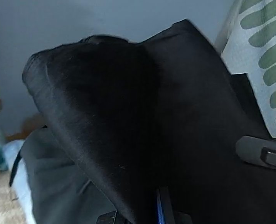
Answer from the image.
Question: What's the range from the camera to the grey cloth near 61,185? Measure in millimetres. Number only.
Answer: 203

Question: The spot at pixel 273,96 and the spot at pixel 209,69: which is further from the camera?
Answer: spot at pixel 273,96

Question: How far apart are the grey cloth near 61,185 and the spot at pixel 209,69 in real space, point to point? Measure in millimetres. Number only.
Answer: 165

